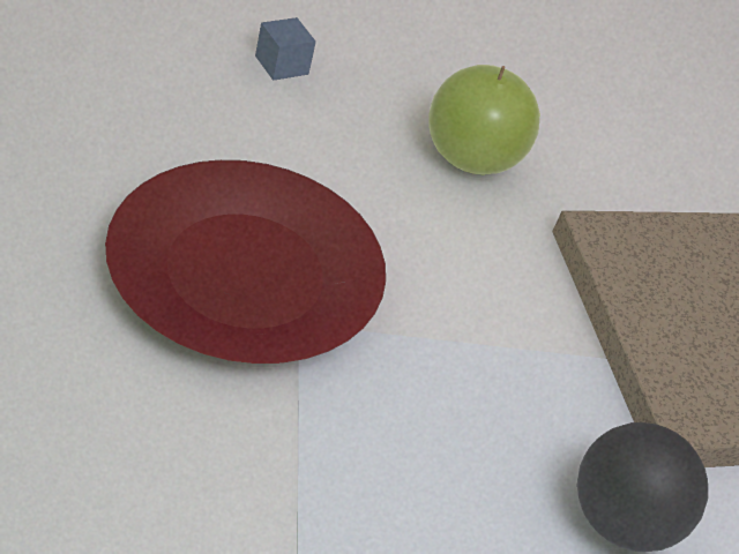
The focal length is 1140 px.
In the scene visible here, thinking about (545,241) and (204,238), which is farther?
(545,241)

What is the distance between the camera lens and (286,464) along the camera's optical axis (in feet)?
1.973

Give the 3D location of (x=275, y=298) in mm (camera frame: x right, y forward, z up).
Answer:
(-55, 673, -13)

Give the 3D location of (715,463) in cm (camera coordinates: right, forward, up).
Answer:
(19.9, 65.8, -10.7)

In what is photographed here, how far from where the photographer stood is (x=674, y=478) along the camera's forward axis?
0.567 metres

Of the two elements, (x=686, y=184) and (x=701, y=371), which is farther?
(x=686, y=184)

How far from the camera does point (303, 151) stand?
2.552 ft

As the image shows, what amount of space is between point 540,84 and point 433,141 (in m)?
0.151

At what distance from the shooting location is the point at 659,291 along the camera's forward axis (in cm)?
72.4

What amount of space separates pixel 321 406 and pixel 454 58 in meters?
0.370

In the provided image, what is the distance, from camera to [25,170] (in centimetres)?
70.9

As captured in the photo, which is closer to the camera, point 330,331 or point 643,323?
point 330,331

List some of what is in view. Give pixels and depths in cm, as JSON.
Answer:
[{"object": "block", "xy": [285, 49], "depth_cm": 80.8}, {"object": "ball", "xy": [642, 487], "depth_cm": 56.6}, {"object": "plate", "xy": [245, 261], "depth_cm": 68.8}]

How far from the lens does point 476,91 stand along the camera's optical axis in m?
0.755

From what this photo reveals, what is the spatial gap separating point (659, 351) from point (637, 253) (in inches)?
3.29

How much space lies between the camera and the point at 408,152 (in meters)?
0.801

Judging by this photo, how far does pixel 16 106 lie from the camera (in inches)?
29.40

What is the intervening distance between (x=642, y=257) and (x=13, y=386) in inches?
15.64
